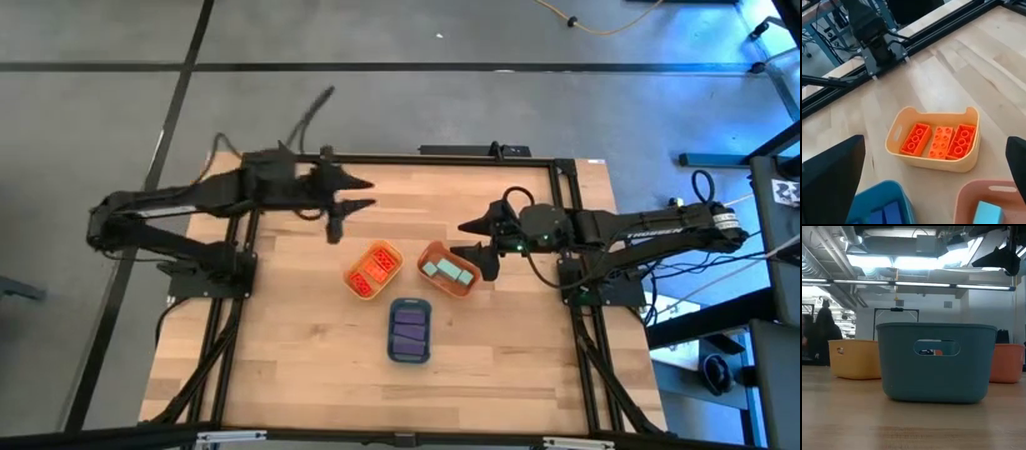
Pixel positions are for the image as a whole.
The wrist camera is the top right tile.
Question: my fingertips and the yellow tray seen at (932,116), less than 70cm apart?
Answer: yes

